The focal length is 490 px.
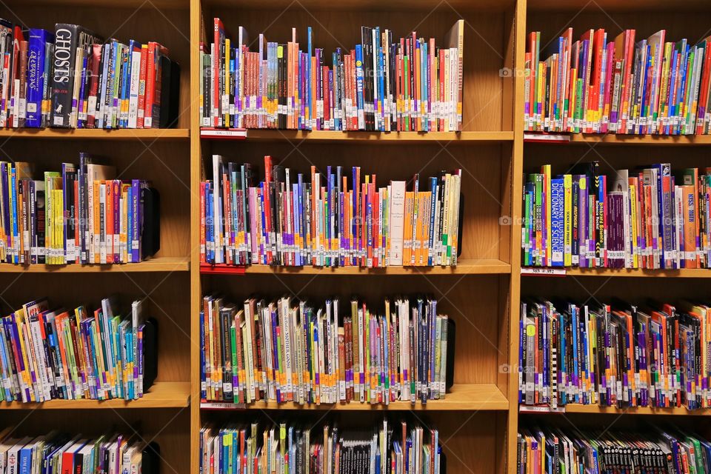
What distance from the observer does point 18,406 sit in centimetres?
174

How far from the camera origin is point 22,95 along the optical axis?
167cm

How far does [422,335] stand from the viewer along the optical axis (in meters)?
1.72

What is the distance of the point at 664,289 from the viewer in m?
1.99

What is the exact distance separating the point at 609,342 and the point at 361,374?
0.89 m

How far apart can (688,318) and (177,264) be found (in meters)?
1.84

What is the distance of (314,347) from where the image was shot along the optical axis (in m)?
1.72

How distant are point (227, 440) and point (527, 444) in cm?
110

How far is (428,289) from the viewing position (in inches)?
78.6

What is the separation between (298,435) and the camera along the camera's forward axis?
1782 mm

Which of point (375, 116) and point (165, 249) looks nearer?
point (375, 116)

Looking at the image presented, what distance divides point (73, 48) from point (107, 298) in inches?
35.3

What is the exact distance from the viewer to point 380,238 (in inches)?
67.0

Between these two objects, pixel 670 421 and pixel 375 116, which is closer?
pixel 375 116

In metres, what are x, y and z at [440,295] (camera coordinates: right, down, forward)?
(0.35, 0.24, 2.00)

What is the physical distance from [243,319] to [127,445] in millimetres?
696

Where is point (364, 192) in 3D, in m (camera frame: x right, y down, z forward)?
(0.03, -0.16, 1.69)

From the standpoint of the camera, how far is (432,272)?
5.64 feet

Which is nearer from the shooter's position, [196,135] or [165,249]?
[196,135]

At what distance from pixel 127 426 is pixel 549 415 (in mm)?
1741

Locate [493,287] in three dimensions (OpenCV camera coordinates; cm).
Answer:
(57, 21, 201)
